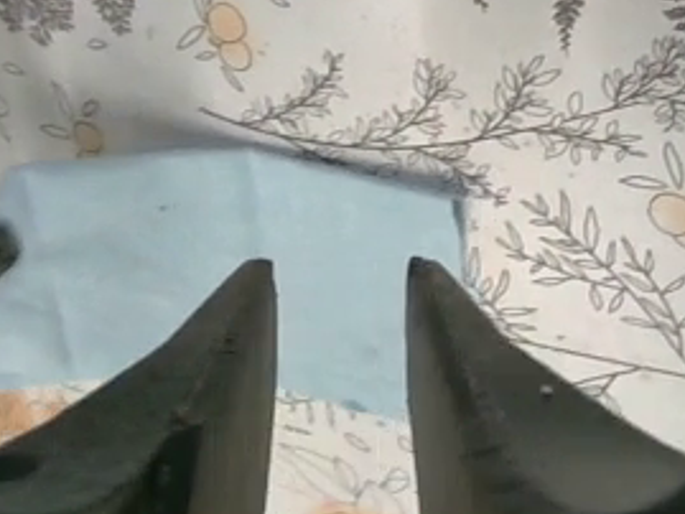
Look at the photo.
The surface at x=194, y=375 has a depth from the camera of 9.8 centimetres.
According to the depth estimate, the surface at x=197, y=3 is 22.5 centimetres from the camera.
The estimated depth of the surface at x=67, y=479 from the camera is 7.1 centimetres.
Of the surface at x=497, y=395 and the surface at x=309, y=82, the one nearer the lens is the surface at x=497, y=395.
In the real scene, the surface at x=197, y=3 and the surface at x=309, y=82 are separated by 3.2 centimetres, point to point.
